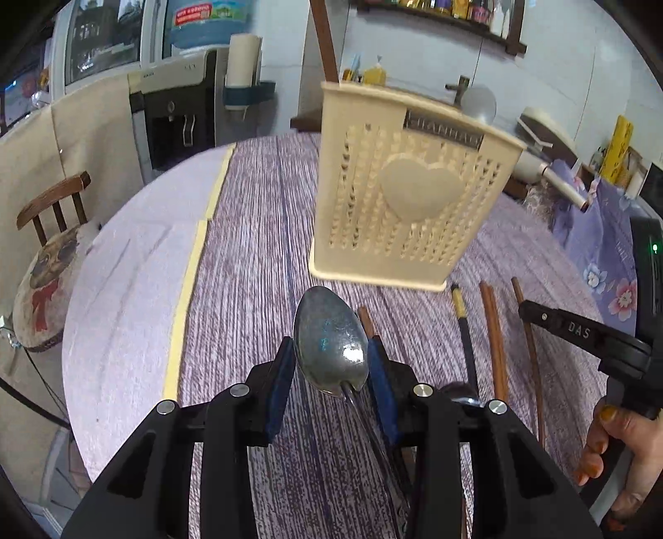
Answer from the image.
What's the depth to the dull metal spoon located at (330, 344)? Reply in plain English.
4.4 inches or so.

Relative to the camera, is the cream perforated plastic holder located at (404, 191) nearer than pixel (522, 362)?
Yes.

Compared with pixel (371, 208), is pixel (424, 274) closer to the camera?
No.

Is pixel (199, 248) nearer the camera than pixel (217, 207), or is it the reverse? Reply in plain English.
Should be pixel (199, 248).

